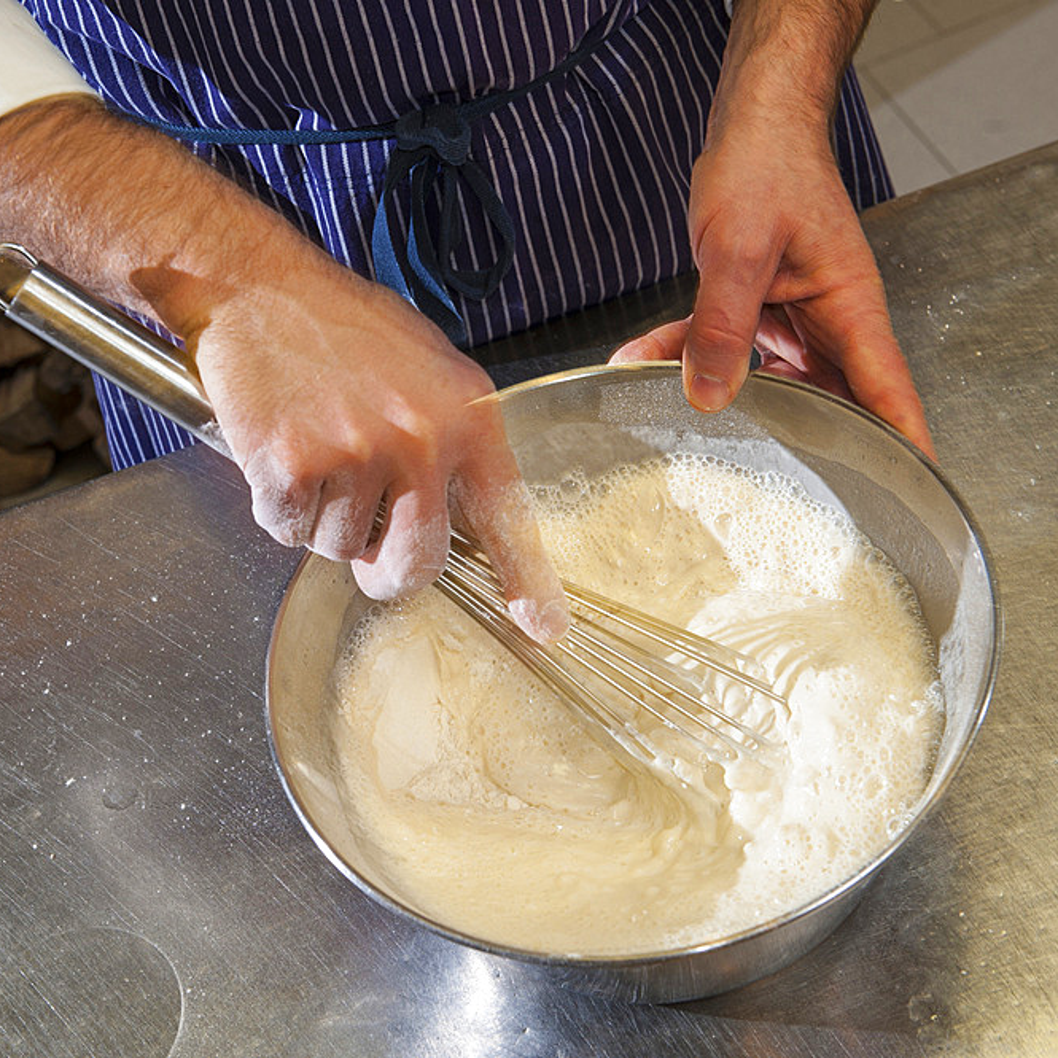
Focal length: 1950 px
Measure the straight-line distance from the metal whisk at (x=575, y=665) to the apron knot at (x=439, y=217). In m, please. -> around 0.278 m
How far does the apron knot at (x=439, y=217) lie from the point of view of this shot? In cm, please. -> around 97.6 cm
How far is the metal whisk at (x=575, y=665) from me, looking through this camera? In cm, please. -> around 80.3 cm
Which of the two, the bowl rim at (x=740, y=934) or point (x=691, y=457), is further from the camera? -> point (x=691, y=457)
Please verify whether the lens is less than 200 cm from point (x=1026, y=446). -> yep
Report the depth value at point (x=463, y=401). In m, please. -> around 0.770 m
